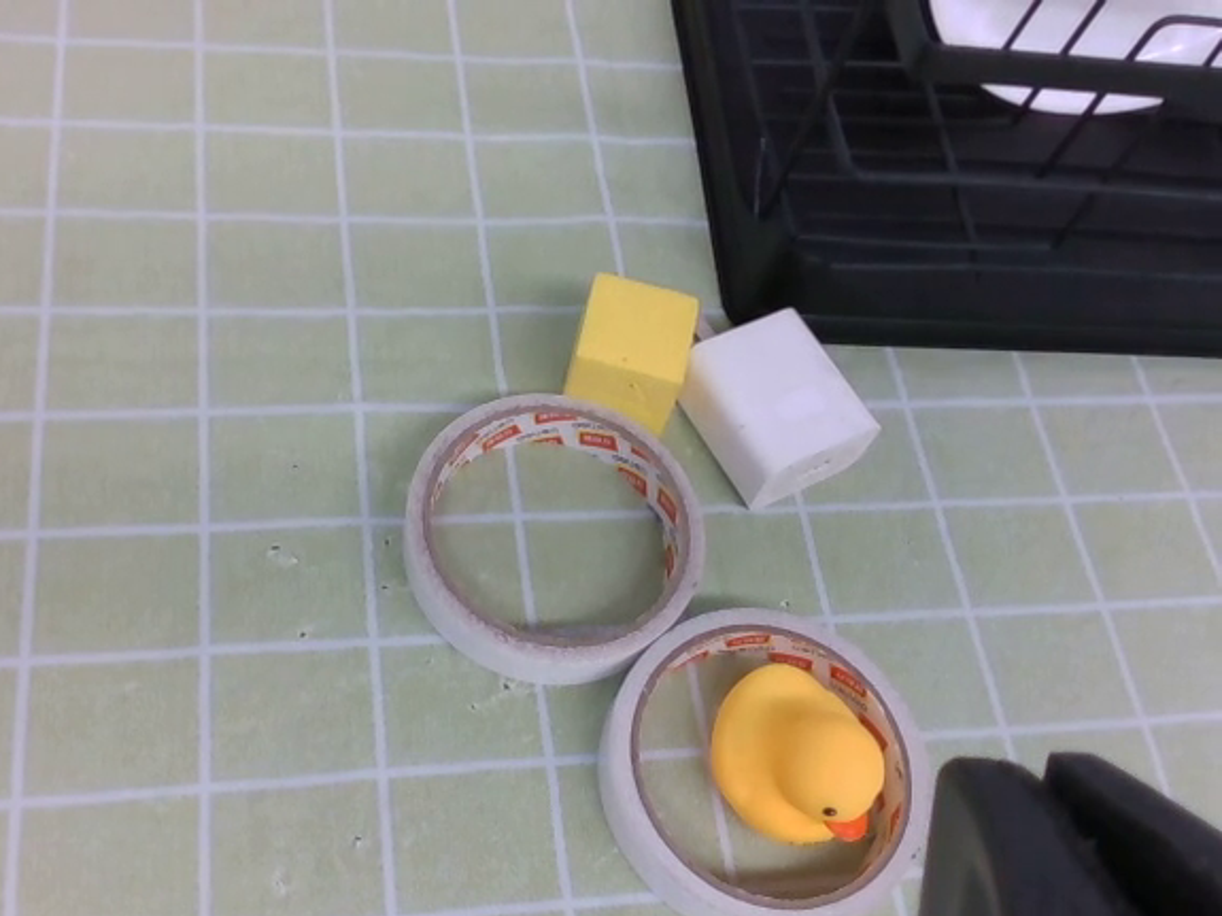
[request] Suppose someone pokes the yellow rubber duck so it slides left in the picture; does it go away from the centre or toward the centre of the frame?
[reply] toward the centre
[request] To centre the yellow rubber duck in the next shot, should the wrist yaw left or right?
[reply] right
